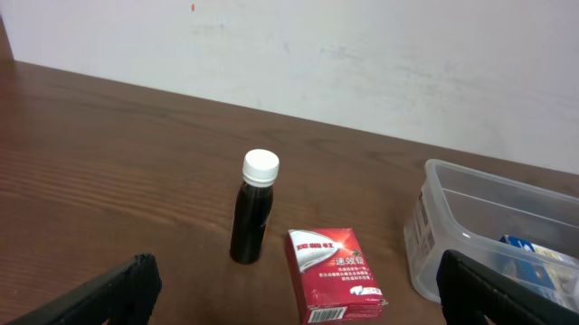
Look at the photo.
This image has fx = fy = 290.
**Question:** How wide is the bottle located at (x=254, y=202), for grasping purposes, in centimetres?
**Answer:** Looks like 2.9 centimetres.

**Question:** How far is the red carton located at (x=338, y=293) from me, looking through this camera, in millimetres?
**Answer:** I'd estimate 244 millimetres.

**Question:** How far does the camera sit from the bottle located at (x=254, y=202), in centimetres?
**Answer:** About 25.0 centimetres.

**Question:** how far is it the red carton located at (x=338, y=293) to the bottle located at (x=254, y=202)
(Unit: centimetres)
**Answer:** They're about 10.4 centimetres apart.

